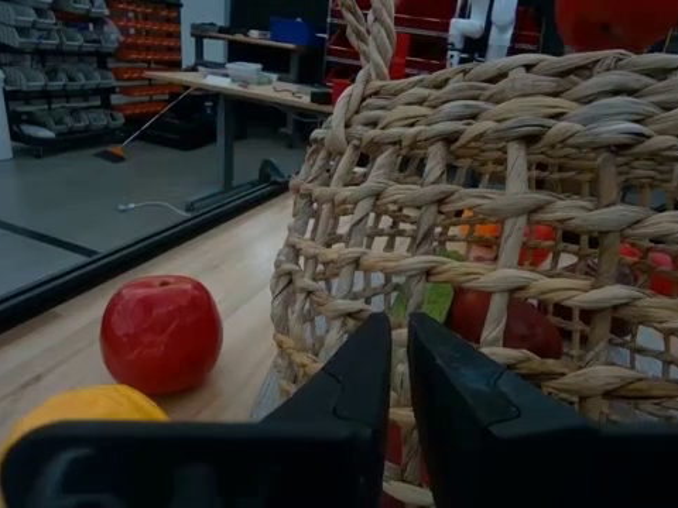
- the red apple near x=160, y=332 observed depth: 1.0 ft
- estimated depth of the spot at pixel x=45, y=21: 10.1 ft
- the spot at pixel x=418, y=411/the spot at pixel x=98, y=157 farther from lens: the spot at pixel x=98, y=157
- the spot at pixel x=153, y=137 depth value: 12.7 ft
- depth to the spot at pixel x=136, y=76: 12.3 ft
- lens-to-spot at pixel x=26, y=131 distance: 10.4 ft
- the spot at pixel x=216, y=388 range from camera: 1.1 ft
